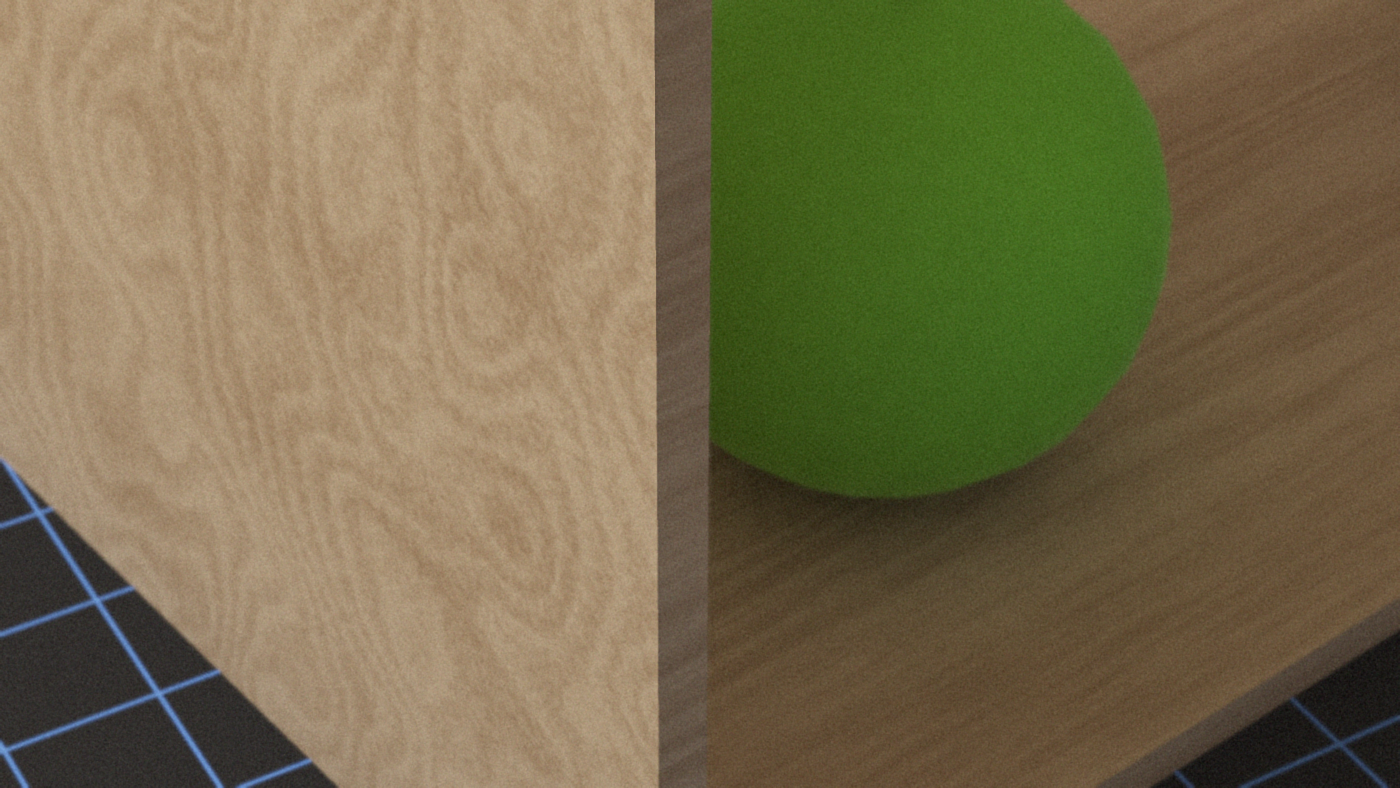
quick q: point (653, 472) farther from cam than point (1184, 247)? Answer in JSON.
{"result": false}

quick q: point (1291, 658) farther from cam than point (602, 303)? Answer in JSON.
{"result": true}

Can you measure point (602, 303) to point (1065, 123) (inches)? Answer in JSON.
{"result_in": 5}

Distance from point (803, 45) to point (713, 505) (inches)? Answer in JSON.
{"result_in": 3}

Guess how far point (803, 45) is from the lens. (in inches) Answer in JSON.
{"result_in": 16}

